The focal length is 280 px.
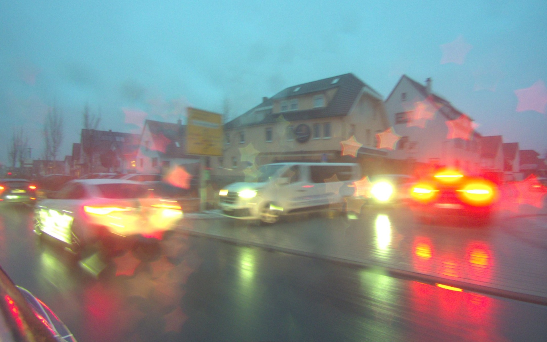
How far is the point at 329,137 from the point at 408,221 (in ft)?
54.8

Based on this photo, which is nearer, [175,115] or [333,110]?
[175,115]

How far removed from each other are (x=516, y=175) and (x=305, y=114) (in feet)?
264

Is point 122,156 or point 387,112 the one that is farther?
point 122,156

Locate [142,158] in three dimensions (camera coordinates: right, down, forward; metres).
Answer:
(-18.77, -1.73, 42.06)

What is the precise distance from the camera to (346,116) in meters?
24.6

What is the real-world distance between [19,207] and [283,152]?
19400mm

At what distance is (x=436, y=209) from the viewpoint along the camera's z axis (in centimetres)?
822

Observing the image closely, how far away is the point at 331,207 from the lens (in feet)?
33.2

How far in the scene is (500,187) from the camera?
7.32 m

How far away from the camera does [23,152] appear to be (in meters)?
30.6

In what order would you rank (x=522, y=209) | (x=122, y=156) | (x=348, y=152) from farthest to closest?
(x=122, y=156), (x=348, y=152), (x=522, y=209)

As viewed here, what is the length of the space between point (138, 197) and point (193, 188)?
9280 mm

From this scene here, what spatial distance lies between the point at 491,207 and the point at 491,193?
1.21 ft

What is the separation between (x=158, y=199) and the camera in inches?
200

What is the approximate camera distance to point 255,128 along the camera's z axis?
29.4 metres

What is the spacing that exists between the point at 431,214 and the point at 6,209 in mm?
17795

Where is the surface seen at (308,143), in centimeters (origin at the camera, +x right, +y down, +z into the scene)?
(361, -233, 2575)

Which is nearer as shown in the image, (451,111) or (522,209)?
(522,209)

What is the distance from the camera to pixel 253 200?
27.0 ft

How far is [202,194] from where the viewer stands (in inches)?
538

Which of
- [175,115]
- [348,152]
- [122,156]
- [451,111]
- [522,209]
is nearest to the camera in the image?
[175,115]

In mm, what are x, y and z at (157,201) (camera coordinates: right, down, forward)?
(-1999, 549, 5068)
